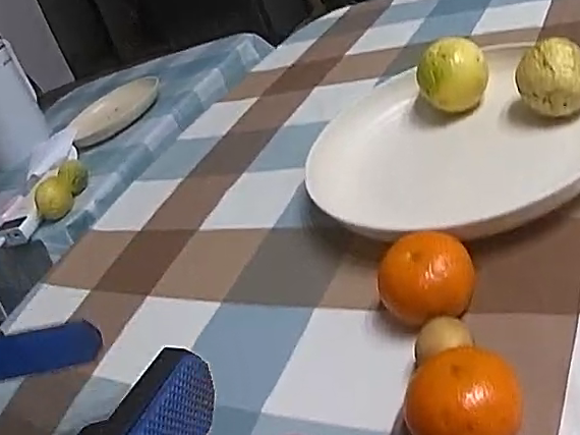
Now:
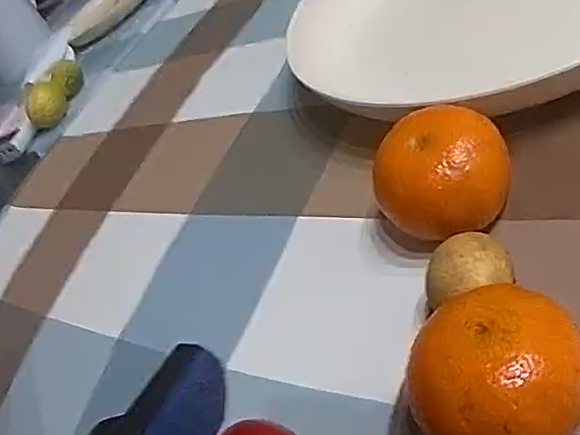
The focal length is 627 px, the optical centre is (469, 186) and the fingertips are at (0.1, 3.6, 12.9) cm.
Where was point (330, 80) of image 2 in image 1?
[343, 209]
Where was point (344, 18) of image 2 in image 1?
[350, 160]
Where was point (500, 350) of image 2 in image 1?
[467, 380]
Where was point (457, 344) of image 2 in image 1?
[439, 378]
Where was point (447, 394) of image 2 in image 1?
[431, 408]
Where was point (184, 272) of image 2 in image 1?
[220, 344]
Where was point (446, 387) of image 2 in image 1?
[431, 403]
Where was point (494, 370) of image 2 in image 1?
[463, 391]
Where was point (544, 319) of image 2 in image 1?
[496, 366]
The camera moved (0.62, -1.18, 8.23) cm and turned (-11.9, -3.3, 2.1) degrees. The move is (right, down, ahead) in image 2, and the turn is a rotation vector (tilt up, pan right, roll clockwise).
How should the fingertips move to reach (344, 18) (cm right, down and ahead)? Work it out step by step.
Match in image 1: (350, 160)
Lens distortion: too large to triangulate
Depth by eye ≈ 30.1 cm
Right of the camera ≈ -6.2 cm
Down from the camera ≈ -8.4 cm
Offset = (right, down, depth) - fingertips = (-6.2, -8.4, 30.1) - (0.1, 3.6, 12.9) = (-6.3, -12.0, 17.2) cm
Between the fingers? no
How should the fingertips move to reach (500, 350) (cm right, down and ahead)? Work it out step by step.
Match in image 1: (467, 380)
Lens distortion: small
Without the rotation = (467, 380) rotated by (11.9, 3.3, -2.1) degrees = (507, 244)
Parallax in y = 244 - 350 = -106 px
Pixels from centre = 244 - 186 = 58 px
Depth = (focal length * move down - pixels from centre * move ahead) / parallax = (627 * (-1.18) - 58 * 8.23) / (-106) = (-739.86 - 477.34) / (-106) = -1217.2 / (-106) = 11.5 cm
Right of the camera = (x - centre x) * depth / focal length = (500 - 469) * 11.5 / 627 = 0.6 cm
Down from the camera = (y - centre y) * depth / focal length = (350 - 186) * 11.5 / 627 = 3.0 cm
Offset = (right, down, depth) - fingertips = (0.6, 3.0, 11.5) - (0.1, 3.6, 12.9) = (0.5, -0.6, -1.4) cm
Between the fingers? yes
